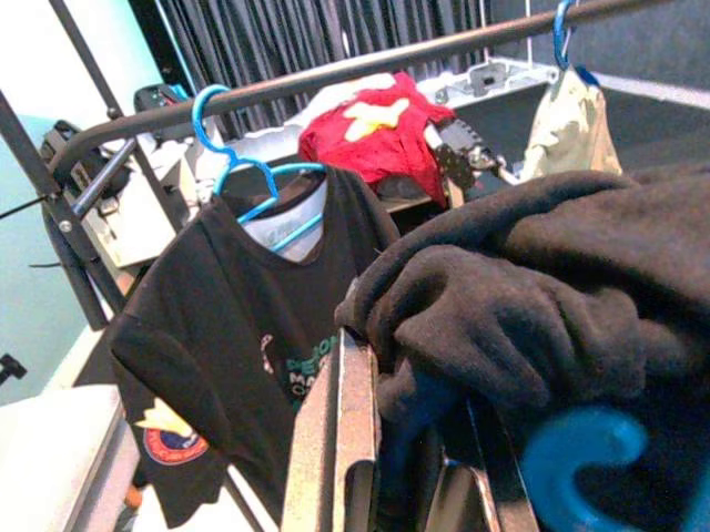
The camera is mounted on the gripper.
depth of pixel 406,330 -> Roughly 7.3 centimetres from the viewpoint.
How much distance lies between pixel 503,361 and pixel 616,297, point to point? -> About 2.2 centimetres.
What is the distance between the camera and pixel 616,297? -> Around 7.1 centimetres.
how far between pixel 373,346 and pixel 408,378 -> Looks like 1.3 centimetres.
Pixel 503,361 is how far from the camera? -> It's about 6.7 centimetres away.
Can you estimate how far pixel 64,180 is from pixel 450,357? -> Best guess: 47.1 centimetres.
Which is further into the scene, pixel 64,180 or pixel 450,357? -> Pixel 64,180 is farther.
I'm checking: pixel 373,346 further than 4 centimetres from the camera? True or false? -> True
